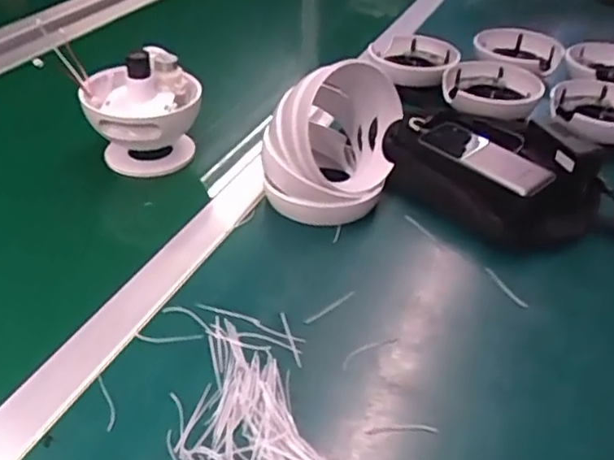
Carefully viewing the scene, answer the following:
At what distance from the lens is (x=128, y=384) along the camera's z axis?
43.7 centimetres

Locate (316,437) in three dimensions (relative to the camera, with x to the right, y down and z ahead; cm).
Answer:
(0.6, 13.3, 41.1)

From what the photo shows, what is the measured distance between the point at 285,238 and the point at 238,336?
0.421ft

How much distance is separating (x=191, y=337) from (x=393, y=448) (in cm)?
16.7

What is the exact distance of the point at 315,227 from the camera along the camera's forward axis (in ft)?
1.949

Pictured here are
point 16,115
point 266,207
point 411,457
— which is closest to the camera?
point 411,457

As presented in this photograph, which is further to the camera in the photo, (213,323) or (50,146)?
(50,146)

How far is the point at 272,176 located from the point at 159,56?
19.6 centimetres

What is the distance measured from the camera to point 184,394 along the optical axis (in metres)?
0.433

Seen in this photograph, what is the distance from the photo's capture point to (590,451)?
41.6 centimetres

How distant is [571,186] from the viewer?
59.1 centimetres

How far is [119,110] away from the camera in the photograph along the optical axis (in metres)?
0.656

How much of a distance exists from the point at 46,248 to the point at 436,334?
1.749ft

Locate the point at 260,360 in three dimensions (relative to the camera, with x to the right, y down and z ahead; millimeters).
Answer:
(-33, 93, 458)

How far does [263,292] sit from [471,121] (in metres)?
0.352

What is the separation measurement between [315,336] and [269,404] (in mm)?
73

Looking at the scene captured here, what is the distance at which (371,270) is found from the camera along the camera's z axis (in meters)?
0.550

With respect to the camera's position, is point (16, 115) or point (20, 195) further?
point (20, 195)

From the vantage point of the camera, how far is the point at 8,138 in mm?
728

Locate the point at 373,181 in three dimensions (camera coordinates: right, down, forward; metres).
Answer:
(0.064, -0.047, 0.621)

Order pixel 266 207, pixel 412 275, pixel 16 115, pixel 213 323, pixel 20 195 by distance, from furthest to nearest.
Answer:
pixel 20 195, pixel 16 115, pixel 266 207, pixel 412 275, pixel 213 323

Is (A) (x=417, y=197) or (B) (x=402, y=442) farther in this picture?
(A) (x=417, y=197)

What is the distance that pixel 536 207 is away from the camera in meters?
0.579
